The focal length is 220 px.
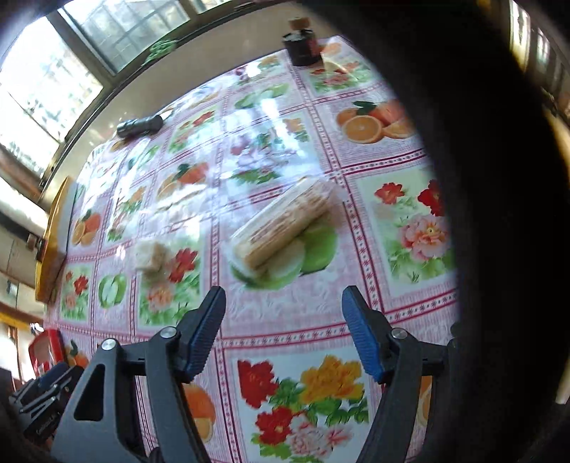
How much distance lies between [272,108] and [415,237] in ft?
0.750

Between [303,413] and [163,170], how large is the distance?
333mm

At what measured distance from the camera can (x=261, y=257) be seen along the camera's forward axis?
6.23 inches

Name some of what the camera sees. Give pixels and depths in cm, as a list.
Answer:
- cracker pack (285, 223): 15.8 cm
- small pale snack (151, 255): 19.2 cm

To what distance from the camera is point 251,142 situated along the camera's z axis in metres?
0.234

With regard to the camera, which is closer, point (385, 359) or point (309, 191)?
point (385, 359)

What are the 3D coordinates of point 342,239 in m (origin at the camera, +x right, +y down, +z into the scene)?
(0.043, 0.003, 0.156)

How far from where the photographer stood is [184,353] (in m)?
0.066

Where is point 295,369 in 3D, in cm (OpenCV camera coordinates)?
(0.8, 9.1, 13.0)

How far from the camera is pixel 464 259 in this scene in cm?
11.7

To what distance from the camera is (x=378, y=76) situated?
0.211m

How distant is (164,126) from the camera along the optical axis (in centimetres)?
36.1

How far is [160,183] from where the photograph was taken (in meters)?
0.267

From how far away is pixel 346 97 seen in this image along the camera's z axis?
219 mm

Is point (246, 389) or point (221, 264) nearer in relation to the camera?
point (246, 389)

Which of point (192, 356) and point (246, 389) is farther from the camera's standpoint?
point (246, 389)

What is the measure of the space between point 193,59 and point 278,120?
931 millimetres

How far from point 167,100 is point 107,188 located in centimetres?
87.5
